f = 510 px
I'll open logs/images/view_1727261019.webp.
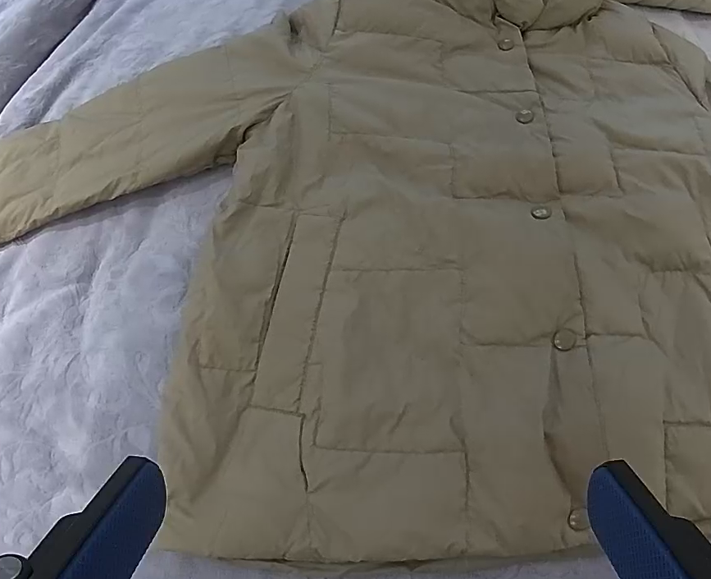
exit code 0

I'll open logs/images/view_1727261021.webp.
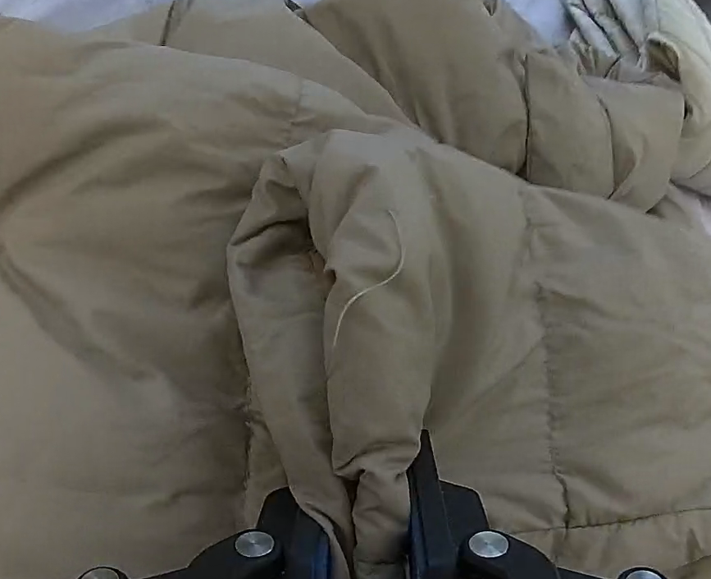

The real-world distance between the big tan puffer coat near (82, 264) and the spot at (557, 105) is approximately 0.198 m.
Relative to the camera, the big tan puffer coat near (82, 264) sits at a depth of 0.118 m.
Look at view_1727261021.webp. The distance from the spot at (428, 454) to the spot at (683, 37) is 0.375 m.
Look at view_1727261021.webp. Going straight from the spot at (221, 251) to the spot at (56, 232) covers 0.046 m.
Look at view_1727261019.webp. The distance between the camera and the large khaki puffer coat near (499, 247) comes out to 0.362 m.
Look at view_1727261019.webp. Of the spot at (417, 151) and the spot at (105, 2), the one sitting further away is the spot at (105, 2).
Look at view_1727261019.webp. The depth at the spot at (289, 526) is 0.287 m.
